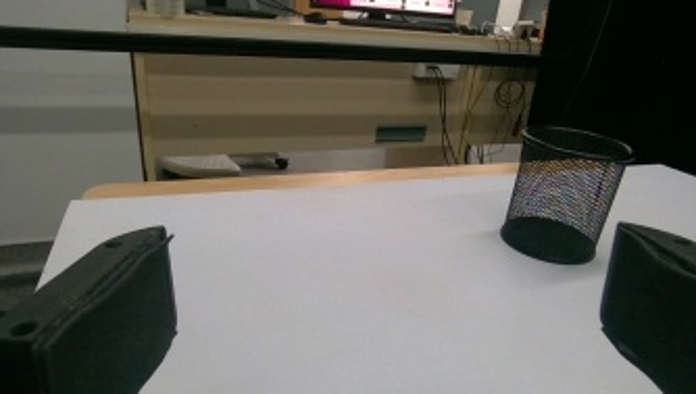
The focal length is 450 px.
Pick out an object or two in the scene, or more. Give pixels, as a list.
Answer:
- mesh cup [565,192]

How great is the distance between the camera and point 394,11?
6.089 ft

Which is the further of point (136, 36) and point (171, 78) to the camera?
point (171, 78)

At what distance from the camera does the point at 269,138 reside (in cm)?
156.9

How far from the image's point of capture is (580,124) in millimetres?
1535

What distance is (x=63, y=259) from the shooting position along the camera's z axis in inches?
12.75

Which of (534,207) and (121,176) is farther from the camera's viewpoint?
(121,176)

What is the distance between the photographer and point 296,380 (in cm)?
23.8

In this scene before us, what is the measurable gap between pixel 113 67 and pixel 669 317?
143.8 cm

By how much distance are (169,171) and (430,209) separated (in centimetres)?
180.6

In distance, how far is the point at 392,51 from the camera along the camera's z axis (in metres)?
1.245

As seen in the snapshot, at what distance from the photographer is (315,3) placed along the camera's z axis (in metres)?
1.760

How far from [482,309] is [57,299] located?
0.293m

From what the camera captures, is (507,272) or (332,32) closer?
(507,272)

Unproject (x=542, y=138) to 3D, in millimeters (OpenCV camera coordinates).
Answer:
(177, -53, 415)

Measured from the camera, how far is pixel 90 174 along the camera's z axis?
135.0cm

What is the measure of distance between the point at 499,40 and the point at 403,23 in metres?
0.376

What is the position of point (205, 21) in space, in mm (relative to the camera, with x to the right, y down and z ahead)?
(-413, -505, 1317)
